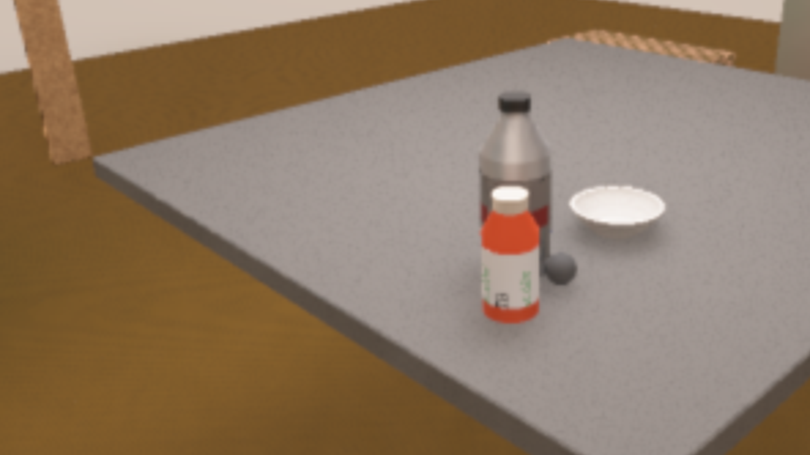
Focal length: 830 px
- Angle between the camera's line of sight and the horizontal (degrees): 25
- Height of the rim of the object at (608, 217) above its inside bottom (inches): 1.0
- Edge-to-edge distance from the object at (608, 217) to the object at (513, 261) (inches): 5.0
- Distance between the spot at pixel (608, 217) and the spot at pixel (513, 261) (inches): 9.6
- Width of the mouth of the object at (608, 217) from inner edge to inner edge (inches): 3.6
